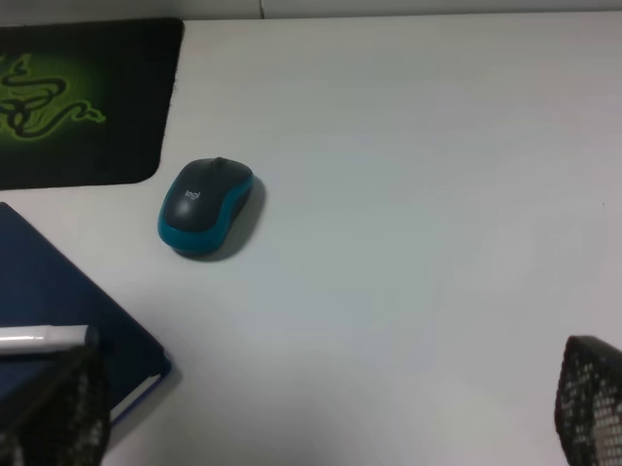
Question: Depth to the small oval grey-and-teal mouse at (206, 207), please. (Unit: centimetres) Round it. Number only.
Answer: 43

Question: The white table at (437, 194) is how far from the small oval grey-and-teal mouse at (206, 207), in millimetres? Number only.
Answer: 182

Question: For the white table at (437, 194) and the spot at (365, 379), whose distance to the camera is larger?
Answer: white table at (437, 194)

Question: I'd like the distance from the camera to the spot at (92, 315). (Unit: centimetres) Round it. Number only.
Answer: 41

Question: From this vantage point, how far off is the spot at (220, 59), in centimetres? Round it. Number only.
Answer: 58

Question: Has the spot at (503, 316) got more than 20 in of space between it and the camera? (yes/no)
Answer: No

